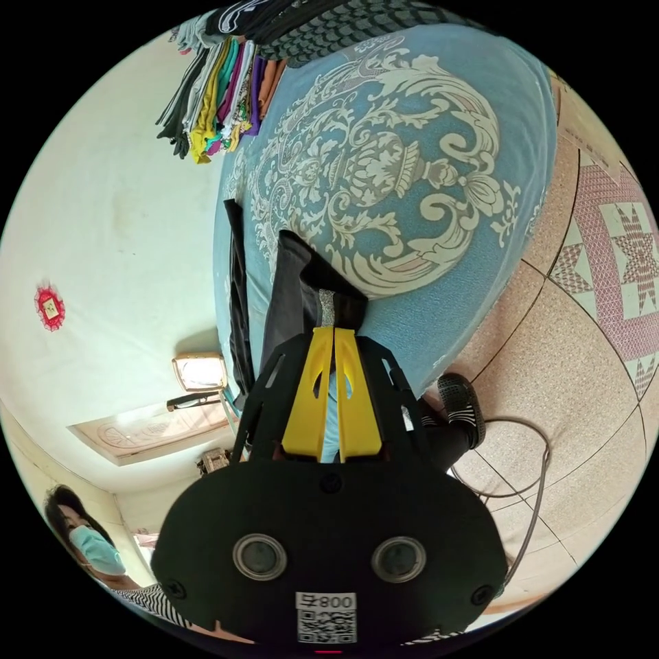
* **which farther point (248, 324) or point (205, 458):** Point (205, 458)
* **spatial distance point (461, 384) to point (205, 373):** 1.66 m
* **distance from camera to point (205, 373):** 1.32 m
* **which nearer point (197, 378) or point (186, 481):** Point (197, 378)
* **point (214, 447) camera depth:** 2.26 m
